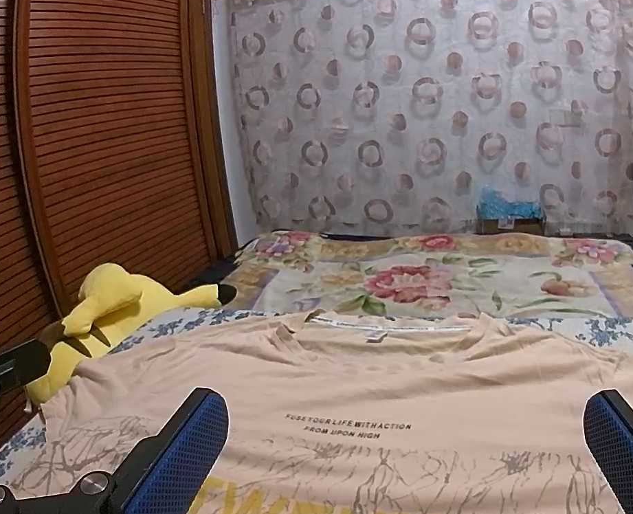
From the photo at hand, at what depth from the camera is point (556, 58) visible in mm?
1637

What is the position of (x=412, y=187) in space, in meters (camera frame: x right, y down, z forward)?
(0.476, -0.350, 2.095)

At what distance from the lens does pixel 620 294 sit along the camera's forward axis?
93.7cm

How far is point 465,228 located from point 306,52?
1.233 meters

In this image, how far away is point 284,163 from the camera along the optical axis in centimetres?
226.7

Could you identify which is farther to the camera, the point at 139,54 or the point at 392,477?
the point at 139,54

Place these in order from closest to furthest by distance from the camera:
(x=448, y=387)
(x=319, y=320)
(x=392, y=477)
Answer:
1. (x=392, y=477)
2. (x=448, y=387)
3. (x=319, y=320)

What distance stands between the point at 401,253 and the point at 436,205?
764 mm

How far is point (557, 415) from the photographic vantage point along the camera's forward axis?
277 millimetres

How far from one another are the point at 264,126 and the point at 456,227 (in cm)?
114.9

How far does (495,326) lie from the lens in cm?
40.4

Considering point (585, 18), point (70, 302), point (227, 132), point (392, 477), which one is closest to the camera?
point (392, 477)

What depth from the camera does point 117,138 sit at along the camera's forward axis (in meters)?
1.082

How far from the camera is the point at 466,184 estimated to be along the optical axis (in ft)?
6.565

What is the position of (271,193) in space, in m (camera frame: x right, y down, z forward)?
(-0.253, -0.348, 2.349)

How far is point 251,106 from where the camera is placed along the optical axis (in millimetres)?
2216

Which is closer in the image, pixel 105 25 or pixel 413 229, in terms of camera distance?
pixel 105 25

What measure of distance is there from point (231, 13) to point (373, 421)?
2375 mm

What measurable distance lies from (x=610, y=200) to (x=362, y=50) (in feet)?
4.765

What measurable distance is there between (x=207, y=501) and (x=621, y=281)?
3.989 ft

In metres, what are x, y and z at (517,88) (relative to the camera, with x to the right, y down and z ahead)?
(0.919, -0.824, 1.765)

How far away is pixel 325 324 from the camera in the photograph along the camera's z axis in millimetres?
483

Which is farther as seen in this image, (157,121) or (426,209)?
(426,209)
